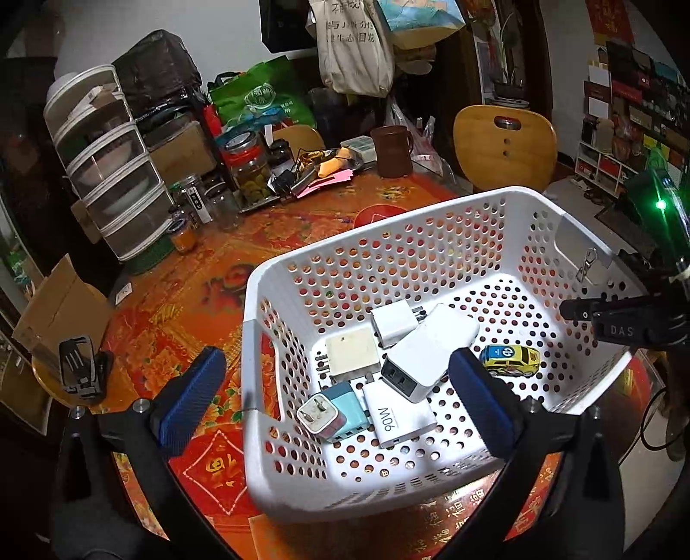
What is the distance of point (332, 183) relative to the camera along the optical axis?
610 millimetres

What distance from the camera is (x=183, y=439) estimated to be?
0.065 metres

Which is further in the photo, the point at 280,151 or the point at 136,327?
the point at 280,151

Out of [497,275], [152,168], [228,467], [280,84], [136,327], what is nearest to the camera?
[228,467]

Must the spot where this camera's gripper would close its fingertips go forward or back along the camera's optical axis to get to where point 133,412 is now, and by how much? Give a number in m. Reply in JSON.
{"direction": "back", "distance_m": 0.074}

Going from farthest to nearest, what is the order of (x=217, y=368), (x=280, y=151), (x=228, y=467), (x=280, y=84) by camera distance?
(x=280, y=84) → (x=280, y=151) → (x=228, y=467) → (x=217, y=368)

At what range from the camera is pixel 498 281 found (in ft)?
0.971

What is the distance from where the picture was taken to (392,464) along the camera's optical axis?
0.184 metres

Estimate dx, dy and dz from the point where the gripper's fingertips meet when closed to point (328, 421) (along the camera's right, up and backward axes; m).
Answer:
(-0.007, -0.080, -0.047)

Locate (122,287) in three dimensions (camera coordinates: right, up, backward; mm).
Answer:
(-622, -48, -580)

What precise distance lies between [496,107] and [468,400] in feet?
3.375

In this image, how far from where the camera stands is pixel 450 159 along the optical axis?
0.964 metres

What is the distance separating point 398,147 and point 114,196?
724mm

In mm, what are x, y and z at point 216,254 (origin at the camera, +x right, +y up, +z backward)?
(-269, 36, -544)

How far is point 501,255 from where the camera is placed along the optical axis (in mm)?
288

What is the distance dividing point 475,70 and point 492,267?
2096mm

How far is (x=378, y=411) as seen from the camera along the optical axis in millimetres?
198

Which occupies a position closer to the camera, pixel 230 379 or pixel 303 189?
pixel 230 379

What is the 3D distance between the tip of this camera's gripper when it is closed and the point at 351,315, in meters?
0.171

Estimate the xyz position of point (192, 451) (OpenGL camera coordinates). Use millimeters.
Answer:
(-177, -220, -229)

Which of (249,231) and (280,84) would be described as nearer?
(249,231)

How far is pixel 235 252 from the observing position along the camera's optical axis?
52.7cm

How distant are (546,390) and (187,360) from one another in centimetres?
46.4

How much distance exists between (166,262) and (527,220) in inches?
29.94

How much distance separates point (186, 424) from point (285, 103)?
3.855ft

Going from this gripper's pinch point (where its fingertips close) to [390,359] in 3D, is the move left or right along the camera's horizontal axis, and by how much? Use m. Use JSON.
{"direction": "right", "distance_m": 0.042}

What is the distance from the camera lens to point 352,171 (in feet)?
2.082
